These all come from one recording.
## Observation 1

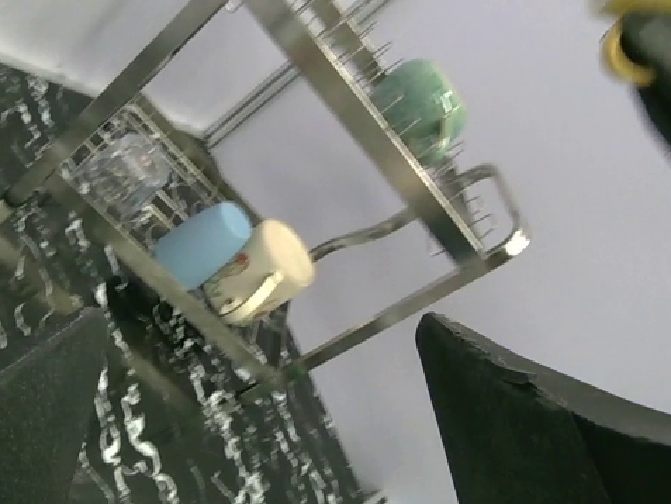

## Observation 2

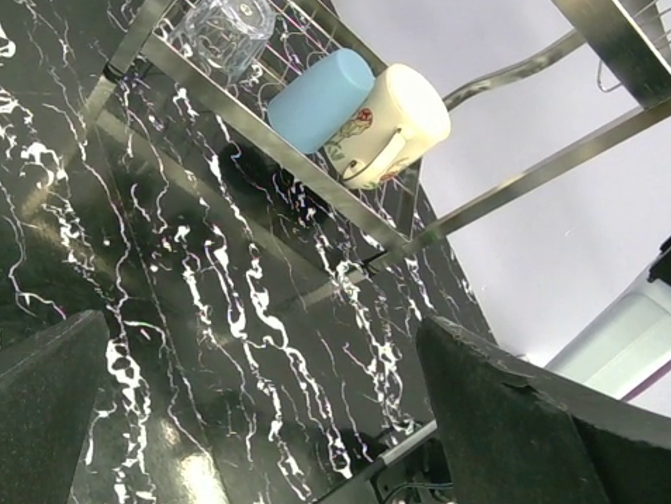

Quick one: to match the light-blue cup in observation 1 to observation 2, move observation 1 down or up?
up

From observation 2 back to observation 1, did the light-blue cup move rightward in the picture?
no

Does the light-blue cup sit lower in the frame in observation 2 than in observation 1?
no

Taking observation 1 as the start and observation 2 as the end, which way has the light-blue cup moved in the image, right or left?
right

